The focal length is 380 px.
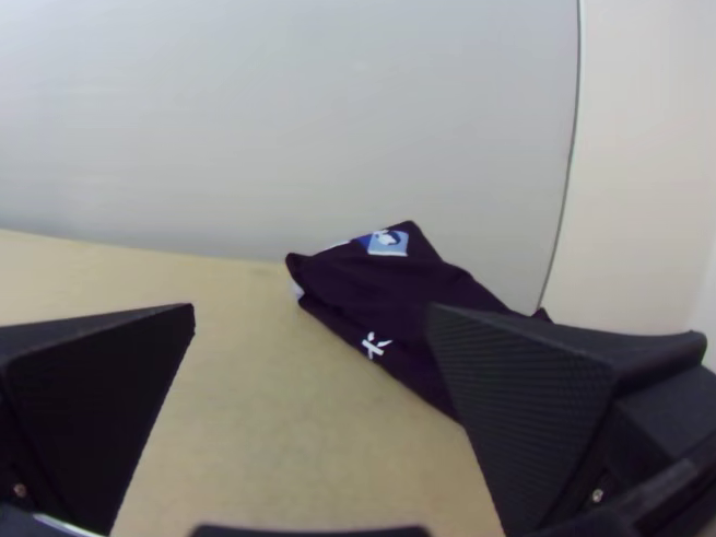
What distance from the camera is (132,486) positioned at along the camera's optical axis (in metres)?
0.174

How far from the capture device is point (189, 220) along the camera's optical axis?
0.567 meters

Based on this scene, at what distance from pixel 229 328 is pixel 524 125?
61.1cm

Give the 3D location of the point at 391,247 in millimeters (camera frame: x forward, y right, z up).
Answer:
(434, 39, 24)

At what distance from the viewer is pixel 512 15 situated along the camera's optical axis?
53.7cm

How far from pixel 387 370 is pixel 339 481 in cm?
13.2

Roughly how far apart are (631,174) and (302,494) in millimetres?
776

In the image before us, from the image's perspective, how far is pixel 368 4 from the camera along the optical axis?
1.615 ft

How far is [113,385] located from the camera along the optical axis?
0.062 m

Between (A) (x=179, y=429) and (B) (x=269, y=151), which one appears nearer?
(A) (x=179, y=429)

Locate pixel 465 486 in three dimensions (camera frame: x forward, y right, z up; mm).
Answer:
(224, 78, -153)

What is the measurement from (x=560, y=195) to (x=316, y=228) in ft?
1.676

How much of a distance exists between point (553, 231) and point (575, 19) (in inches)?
18.11

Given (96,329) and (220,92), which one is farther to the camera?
(220,92)

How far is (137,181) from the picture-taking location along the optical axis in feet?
1.724

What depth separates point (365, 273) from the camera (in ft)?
1.301

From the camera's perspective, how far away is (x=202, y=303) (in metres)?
0.411

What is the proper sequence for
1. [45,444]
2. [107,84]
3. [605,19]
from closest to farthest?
1. [45,444]
2. [107,84]
3. [605,19]

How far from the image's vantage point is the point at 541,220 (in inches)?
27.98

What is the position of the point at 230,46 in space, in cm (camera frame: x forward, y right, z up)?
(47.8, -19.1, 33.8)

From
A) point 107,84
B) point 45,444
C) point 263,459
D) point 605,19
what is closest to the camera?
point 45,444

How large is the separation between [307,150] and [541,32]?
20.39 inches

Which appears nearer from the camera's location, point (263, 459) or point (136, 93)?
point (263, 459)
